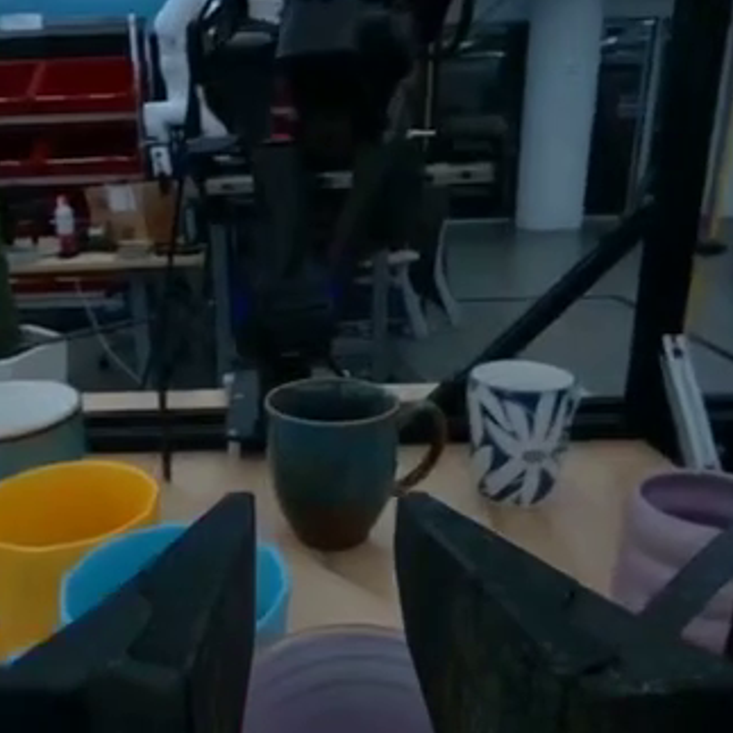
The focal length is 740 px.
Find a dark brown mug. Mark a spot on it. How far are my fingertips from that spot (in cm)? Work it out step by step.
Where the fingertips would meet: pixel (338, 533), depth ≈ 11.0 cm
Dark brown mug: pixel (330, 461), depth ≈ 51.5 cm
Ahead = object depth - fingertip depth = 51.5 - 11.0 = 40.5 cm
Right of the fingertips ≈ 3.1 cm
Down from the fingertips ≈ 2.1 cm
Total distance = √(ahead² + right² + down²) = √(40.5² + 3.1² + 2.1²) = 40.7 cm
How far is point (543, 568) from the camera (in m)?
0.079
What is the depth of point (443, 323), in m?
3.572
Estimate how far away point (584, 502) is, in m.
0.641
